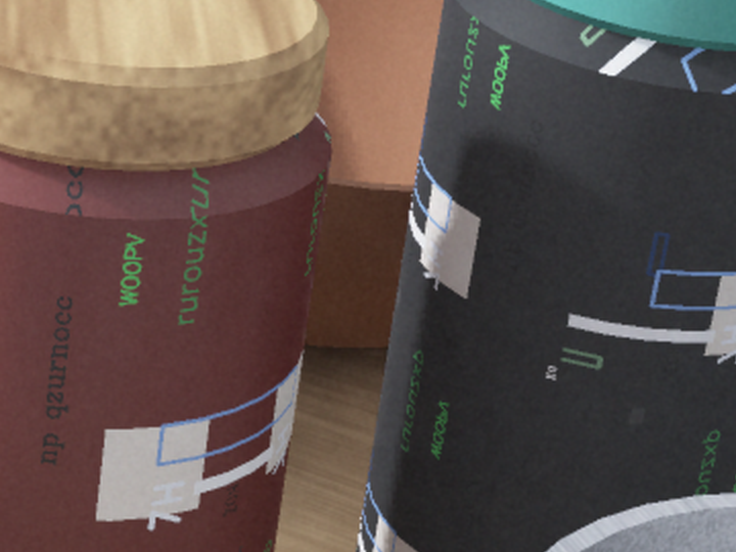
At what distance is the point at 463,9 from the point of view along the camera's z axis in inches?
16.93

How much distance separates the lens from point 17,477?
38.6cm

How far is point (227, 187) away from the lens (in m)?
0.378

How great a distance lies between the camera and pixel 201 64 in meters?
0.370

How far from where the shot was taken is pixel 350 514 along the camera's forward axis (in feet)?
1.748
